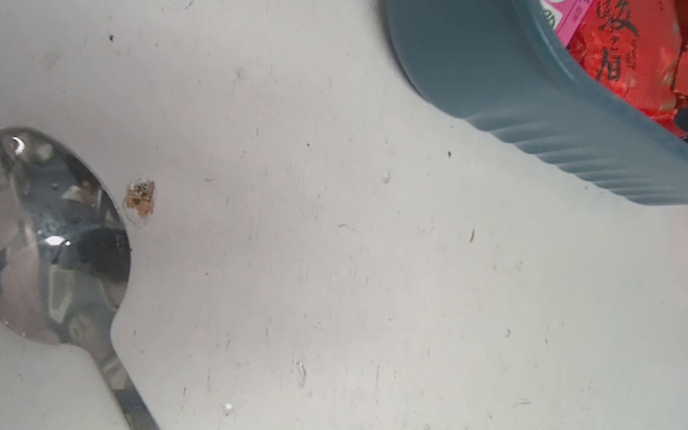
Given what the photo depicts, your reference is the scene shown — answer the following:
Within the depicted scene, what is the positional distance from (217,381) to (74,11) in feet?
0.364

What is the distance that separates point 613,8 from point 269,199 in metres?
0.167

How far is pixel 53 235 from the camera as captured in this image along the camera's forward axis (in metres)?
0.106

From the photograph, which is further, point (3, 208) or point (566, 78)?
point (566, 78)

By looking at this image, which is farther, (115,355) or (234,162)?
(234,162)

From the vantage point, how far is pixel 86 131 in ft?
0.442

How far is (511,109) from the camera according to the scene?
0.677ft

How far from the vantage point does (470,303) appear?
0.789ft

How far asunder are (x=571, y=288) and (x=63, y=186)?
0.853ft

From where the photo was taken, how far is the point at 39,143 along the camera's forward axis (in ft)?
0.351

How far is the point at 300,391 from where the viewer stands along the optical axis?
178mm

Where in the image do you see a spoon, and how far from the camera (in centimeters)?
[43,235], 10.5 centimeters

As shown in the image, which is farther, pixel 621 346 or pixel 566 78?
pixel 621 346

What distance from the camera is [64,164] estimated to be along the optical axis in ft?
0.361

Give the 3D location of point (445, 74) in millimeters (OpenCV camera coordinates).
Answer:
(34, -47, 200)

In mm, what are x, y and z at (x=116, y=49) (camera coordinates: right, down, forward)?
(-66, -45, 142)

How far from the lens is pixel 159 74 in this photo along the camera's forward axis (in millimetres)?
151

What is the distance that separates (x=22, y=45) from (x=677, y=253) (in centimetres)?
39.1
